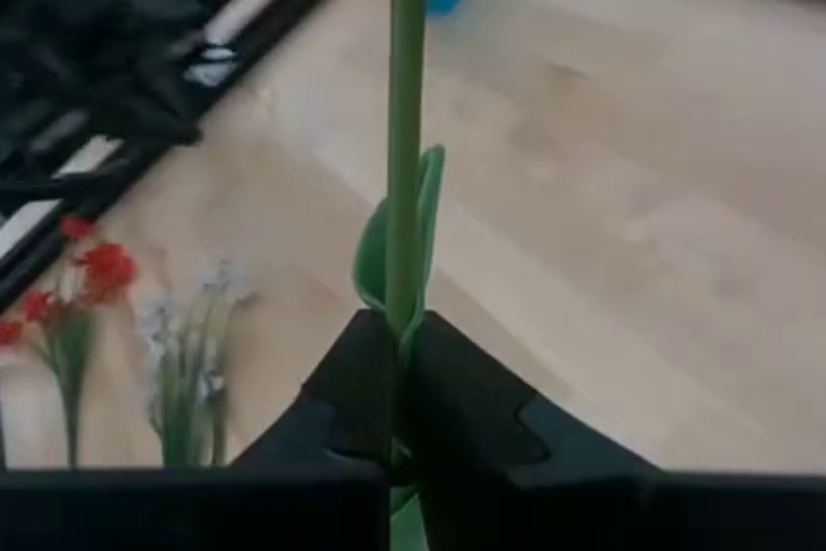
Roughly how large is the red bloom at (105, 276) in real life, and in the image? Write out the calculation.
Real size ≈ 5.9 cm
Edge pixels: (91, 248), (115, 296)
Size in the image = √((115 - 91)² + (296 - 248)²) = 54 px
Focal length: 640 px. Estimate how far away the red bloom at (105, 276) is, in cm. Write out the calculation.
Depth = focal length · real size / size in the image = 640 · 5.9 / 54 = 69.9 cm
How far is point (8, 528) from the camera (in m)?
0.035
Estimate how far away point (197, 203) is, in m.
0.681
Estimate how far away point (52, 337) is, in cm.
65.0
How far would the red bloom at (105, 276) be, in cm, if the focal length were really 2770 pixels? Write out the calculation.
Depth = focal length · real size / size in the image = 2770 · 5.9 / 54 = 302.6 cm
